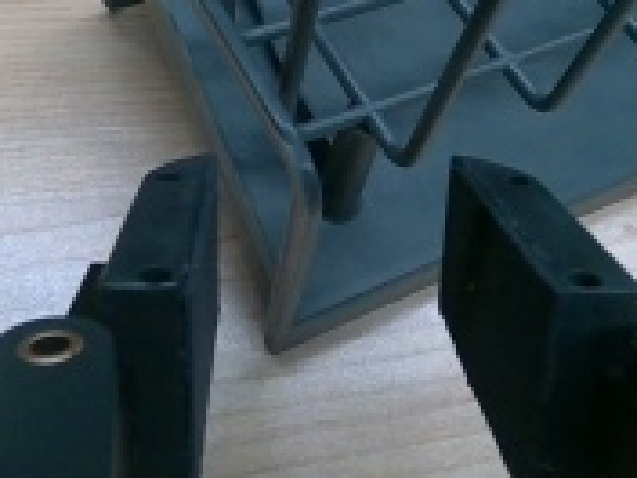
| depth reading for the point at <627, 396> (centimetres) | 8 |
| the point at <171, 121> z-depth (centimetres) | 17 |
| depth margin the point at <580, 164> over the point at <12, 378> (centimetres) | 10 |
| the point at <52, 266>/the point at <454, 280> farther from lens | point at <52, 266> |
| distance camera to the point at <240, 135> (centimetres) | 13 |
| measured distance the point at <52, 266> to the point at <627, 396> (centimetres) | 11 |
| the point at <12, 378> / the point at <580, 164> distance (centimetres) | 13 |
